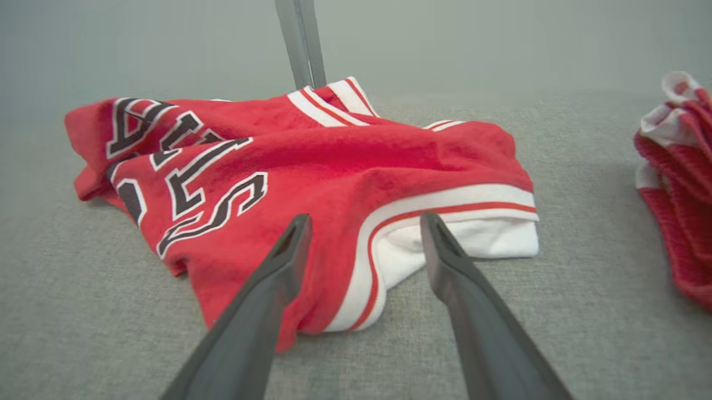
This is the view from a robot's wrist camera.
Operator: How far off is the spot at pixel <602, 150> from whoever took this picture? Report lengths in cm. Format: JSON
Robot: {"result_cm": 20.8}
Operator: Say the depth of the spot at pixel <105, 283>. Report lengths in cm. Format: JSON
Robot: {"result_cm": 15.5}
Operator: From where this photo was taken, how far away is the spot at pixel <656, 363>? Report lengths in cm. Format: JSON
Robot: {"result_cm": 10.6}
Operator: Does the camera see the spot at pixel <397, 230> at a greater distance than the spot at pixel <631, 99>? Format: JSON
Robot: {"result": false}
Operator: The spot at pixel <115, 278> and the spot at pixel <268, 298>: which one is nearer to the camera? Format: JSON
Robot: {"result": "spot at pixel <268, 298>"}
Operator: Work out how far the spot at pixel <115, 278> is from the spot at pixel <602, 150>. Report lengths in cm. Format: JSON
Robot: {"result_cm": 34.8}
